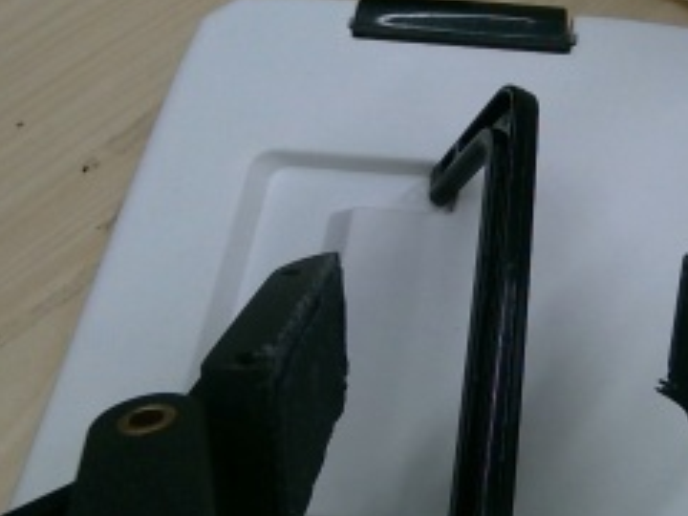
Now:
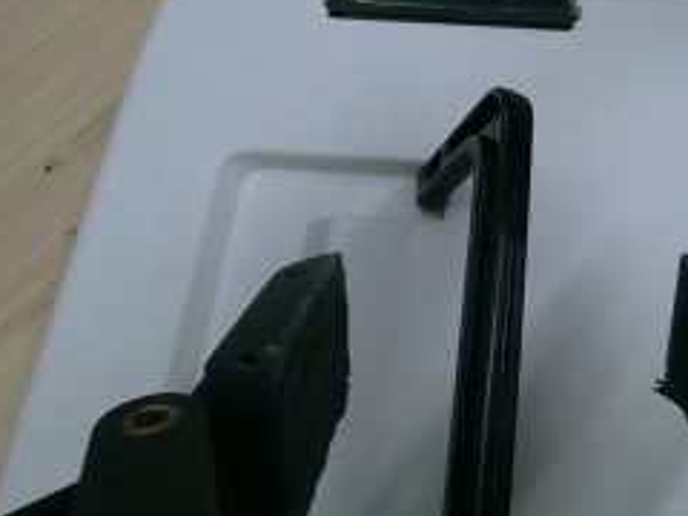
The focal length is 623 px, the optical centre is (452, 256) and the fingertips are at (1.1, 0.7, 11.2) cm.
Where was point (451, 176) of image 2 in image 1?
[464, 168]
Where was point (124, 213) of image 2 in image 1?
[162, 202]
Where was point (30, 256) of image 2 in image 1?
[64, 247]
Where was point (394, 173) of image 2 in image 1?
[408, 172]
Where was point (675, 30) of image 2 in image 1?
[661, 56]
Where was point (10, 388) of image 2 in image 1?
[40, 366]
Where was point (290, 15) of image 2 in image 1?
[317, 36]
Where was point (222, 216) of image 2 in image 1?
[250, 209]
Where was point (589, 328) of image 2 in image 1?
[585, 331]
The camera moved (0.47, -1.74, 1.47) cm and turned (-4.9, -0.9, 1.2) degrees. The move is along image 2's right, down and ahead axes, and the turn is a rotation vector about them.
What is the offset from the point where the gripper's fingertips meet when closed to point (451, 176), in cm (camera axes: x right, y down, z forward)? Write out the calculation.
Match in image 1: (464, 168)
Lens distortion: small
With the camera's turn undone = (464, 168) rotated by (4.9, 0.9, -1.2) degrees = (472, 112)
Parallax in y = 112 - 176 = -64 px
Pixels from centre = 112 - 256 = -144 px
Depth = (focal length * move down - pixels from centre * move ahead) / parallax = (623 * (-1.74) - (-144) * 1.47) / (-64) = (-1084.02 - (-211.68)) / (-64) = -872.34 / (-64) = 13.6 cm
Right of the camera = (x - centre x) * depth / focal length = (451 - 452) * 13.6 / 623 = 0.0 cm
Down from the camera = (y - centre y) * depth / focal length = (176 - 256) * 13.6 / 623 = -1.7 cm
Offset = (right, down, depth) - fingertips = (0.0, -1.7, 13.6) - (1.1, 0.7, 11.2) = (-1.1, -2.4, 2.4) cm
If I closed now, would that point be between the fingertips? no
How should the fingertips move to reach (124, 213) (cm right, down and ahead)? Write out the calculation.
Match in image 1: (162, 202)
Lens distortion: small
With the camera's turn undone = (162, 202) rotated by (4.9, 0.9, -1.2) degrees = (169, 154)
Parallax in y = 154 - 213 = -59 px
Pixels from centre = 154 - 256 = -102 px
Depth = (focal length * move down - pixels from centre * move ahead) / parallax = (623 * (-1.74) - (-102) * 1.47) / (-59) = (-1084.02 - (-149.94)) / (-59) = -934.08 / (-59) = 15.8 cm
Right of the camera = (x - centre x) * depth / focal length = (124 - 452) * 15.8 / 623 = -8.3 cm
Down from the camera = (y - centre y) * depth / focal length = (213 - 256) * 15.8 / 623 = -1.1 cm
Offset = (right, down, depth) - fingertips = (-8.3, -1.1, 15.8) - (1.1, 0.7, 11.2) = (-9.4, -1.8, 4.6) cm
If I closed now, would that point be between the fingertips? no
